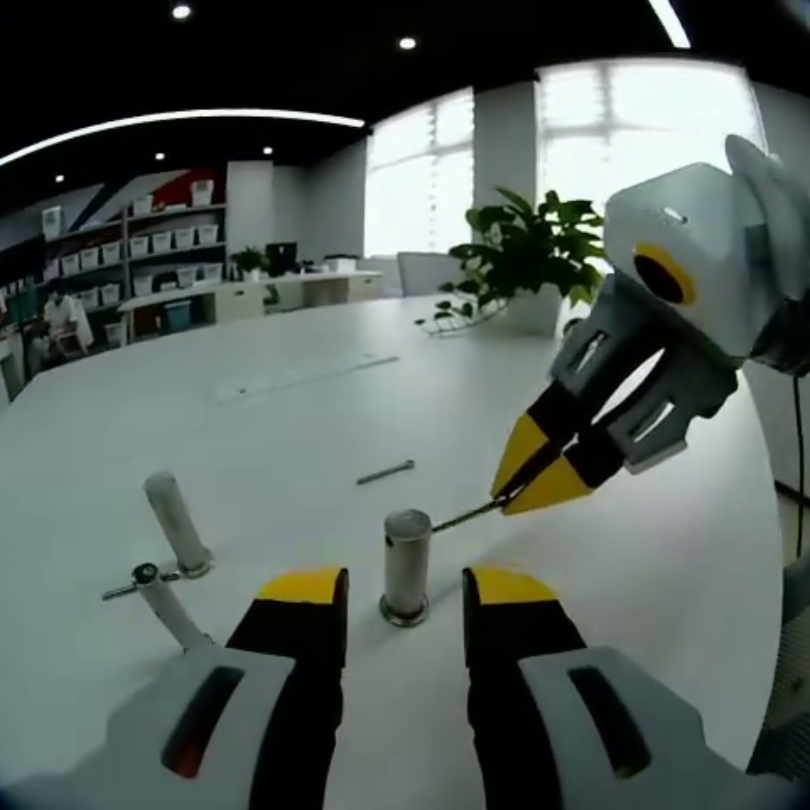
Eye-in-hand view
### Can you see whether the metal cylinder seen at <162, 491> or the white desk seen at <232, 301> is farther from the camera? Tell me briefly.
The white desk lies farther out.

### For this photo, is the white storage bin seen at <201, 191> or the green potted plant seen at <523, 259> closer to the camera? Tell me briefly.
Looks like the green potted plant.

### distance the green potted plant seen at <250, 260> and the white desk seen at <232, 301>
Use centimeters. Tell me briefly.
I get 59.2 cm.

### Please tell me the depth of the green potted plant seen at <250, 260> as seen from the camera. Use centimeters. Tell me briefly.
I'd estimate 277.0 cm.

